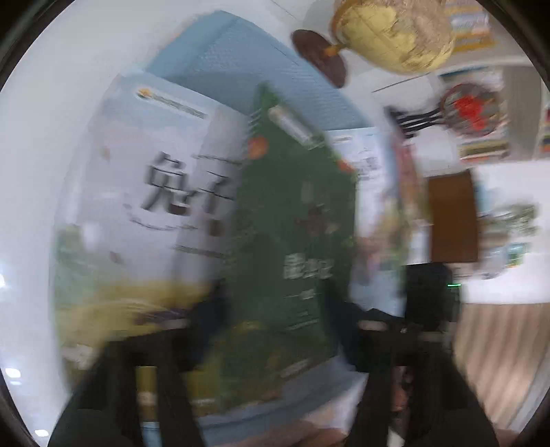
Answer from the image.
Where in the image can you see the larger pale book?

(154,192)

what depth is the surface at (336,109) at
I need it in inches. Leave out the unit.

10.6

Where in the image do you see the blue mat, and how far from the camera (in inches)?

(240,58), 6.7 inches

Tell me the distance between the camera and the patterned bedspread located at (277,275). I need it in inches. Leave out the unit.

not visible

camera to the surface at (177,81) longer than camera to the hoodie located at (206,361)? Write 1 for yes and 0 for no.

can't see any hoodie

